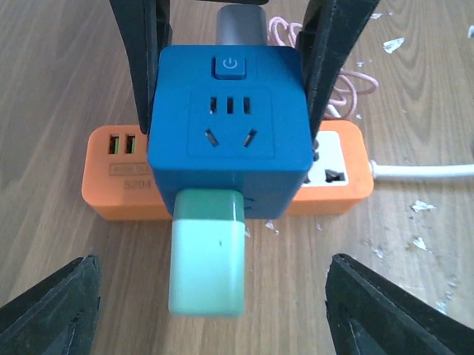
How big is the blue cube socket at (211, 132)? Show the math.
Real size: about 5.8 cm
Endpoints: (150, 132), (309, 132)
Apparent size = 309 - 150 = 159 px
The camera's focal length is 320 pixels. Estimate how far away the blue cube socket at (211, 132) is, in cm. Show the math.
Distance = focal length * real size / apparent size = 320 * 5.8 / 159 = 11.7 cm
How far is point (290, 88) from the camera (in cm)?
12.7
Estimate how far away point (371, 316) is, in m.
0.068
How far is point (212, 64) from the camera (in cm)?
13.3
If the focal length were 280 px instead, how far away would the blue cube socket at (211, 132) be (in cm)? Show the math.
Distance = focal length * real size / apparent size = 280 * 5.8 / 159 = 10.2 cm
